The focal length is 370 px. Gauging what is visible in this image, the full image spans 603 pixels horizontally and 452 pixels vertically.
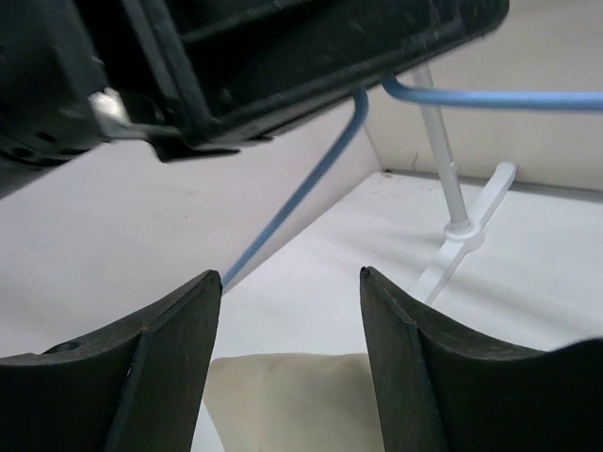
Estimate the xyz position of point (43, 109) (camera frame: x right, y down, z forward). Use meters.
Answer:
(-0.083, -0.038, 0.117)

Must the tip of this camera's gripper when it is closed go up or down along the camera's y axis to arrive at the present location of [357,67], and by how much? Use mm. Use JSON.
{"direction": "up", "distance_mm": 61}

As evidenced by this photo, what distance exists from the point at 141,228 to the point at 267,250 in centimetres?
27.2

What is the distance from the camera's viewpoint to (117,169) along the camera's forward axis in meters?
0.678

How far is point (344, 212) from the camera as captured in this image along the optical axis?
2.741 ft

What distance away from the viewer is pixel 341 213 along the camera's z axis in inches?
33.16

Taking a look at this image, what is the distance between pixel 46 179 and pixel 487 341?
73.9 centimetres

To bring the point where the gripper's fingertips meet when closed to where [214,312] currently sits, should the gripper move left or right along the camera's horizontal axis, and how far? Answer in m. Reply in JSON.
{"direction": "left", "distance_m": 0.027}

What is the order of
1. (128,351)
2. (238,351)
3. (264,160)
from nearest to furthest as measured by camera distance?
(128,351), (238,351), (264,160)

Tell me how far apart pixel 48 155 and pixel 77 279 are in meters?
0.654

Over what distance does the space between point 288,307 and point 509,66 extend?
0.520 metres

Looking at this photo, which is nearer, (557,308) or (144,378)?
(144,378)

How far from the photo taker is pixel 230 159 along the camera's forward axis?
0.770 m

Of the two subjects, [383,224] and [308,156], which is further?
[308,156]

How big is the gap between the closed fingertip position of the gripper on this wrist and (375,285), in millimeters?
41

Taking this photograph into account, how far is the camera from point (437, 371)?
0.063 metres

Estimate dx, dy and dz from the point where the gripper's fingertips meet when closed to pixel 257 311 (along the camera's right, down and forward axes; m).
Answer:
(-0.079, 0.134, 0.541)

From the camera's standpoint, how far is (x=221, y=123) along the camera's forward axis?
0.096m

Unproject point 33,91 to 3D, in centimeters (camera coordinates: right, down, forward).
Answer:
(-8.3, -4.2, 11.3)

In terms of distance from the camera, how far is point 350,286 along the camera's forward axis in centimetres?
63.0

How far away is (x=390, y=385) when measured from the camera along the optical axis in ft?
0.323

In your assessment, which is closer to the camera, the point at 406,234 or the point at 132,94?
the point at 132,94

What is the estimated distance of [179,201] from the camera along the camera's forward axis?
74.3cm

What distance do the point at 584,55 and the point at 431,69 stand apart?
23.9 cm

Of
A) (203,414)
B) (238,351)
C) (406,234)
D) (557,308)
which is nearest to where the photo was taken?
(557,308)

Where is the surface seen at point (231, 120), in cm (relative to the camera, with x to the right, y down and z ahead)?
(-1.9, -2.8, 9.6)

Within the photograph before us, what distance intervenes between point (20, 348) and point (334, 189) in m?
0.707
